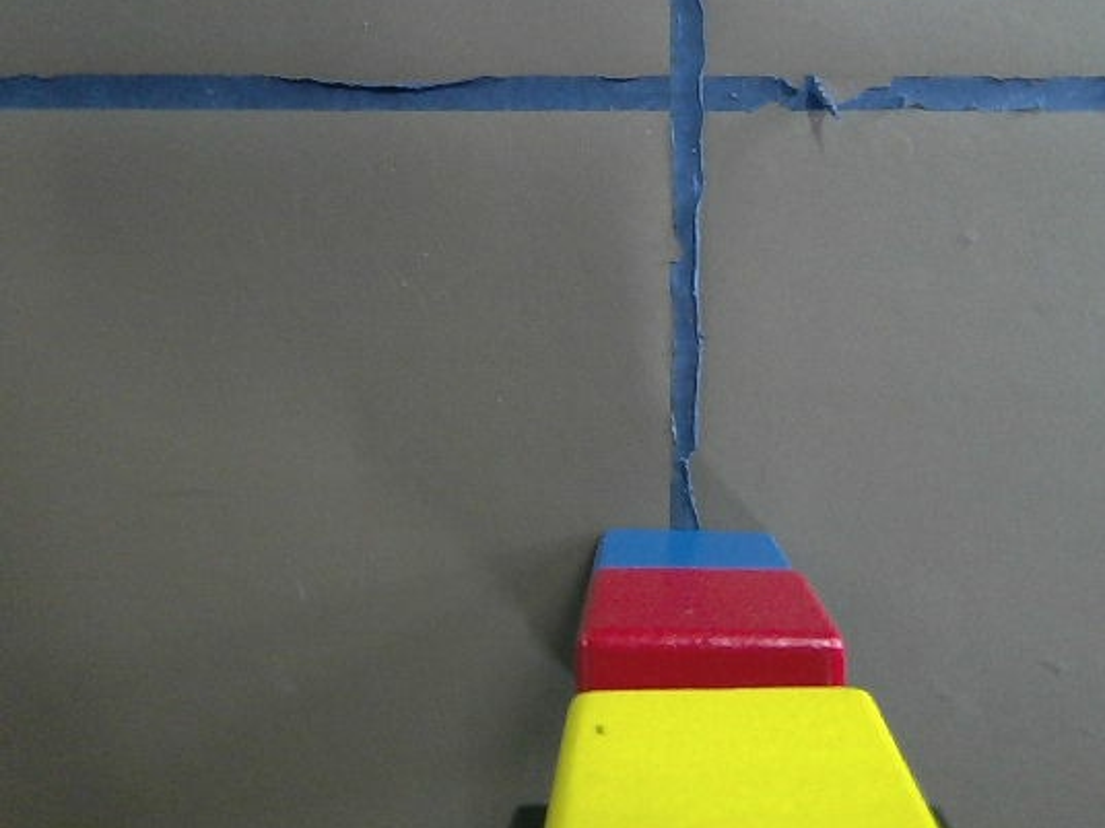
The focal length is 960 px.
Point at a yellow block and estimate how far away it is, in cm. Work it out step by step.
Pixel: (652, 759)
Edge pixels: (559, 759), (901, 759)
Span in pixels = 901 − 559 = 342 px
Physical span ≈ 5.2 cm
Depth = focal length × physical span ÷ span in pixels = 960 × 5.2 ÷ 342 = 14.6 cm
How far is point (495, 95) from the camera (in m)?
0.274
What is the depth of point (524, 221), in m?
0.275
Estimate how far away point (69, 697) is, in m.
0.276
